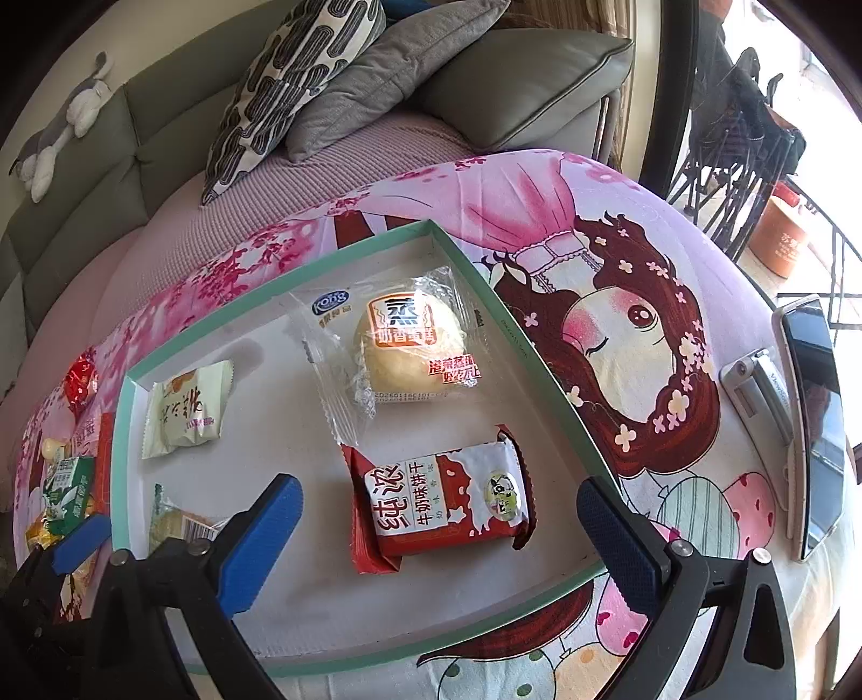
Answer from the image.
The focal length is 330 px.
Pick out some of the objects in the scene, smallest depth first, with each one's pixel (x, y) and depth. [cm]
red biscuit packet: [483, 492], 12.6 cm
shallow white green box: [313, 613], 12.7 cm
small clear snack packet: [369, 345], 14.2 cm
wrapped round bread: [401, 361], 14.5 cm
small clear snack packet: [187, 409], 17.2 cm

